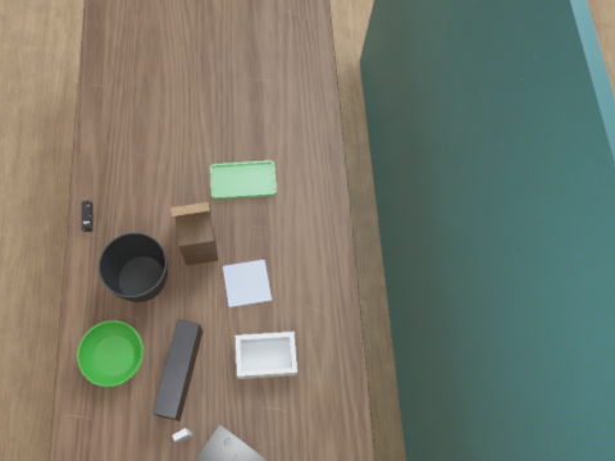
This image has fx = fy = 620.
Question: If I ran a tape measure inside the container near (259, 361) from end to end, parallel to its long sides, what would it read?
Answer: 9.1 centimeters.

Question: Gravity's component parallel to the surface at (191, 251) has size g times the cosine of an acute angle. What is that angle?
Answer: 0°.

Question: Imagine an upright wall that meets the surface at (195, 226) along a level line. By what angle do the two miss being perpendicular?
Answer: 0°.

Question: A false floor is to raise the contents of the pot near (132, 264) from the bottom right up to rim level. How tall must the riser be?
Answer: 9.2 centimeters.

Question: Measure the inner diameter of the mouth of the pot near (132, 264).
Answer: 11.9 centimeters.

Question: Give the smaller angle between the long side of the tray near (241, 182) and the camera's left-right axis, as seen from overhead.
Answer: 5°.

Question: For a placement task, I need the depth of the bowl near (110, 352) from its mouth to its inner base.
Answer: 3.1 centimeters.

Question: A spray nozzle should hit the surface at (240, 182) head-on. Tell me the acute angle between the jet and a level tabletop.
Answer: 90°.

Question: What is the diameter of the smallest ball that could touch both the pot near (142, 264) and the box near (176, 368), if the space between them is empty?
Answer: 6.5 centimeters.

